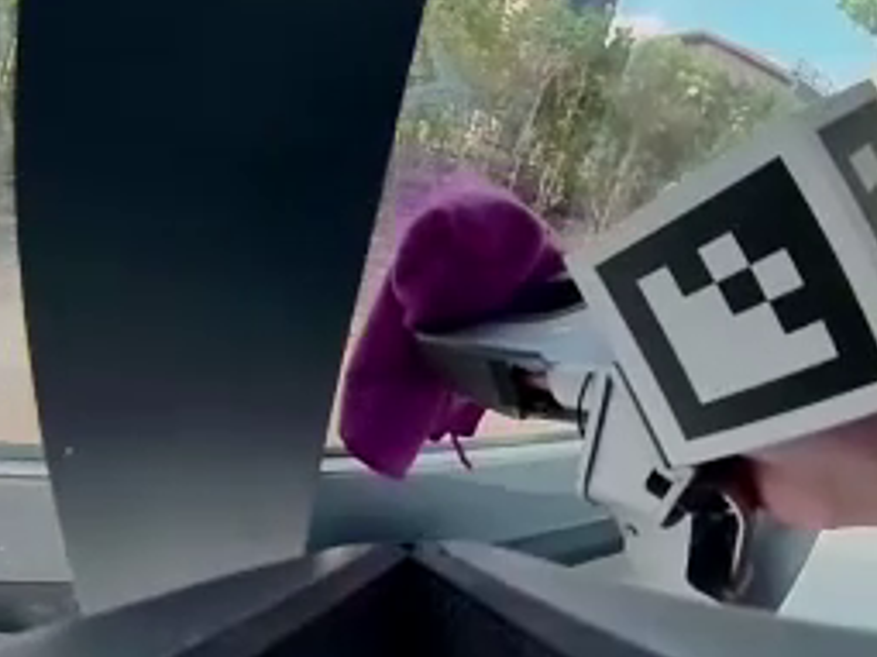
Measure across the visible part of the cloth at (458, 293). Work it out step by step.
True size ≈ 14.7 cm
Opposite edges: (363, 461), (513, 198)
Size in the image = √((513 − 363)² + (461 − 198)²) = 303 px
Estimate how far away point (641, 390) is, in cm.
13.4
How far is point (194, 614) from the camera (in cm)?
7.2
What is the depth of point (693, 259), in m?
0.116
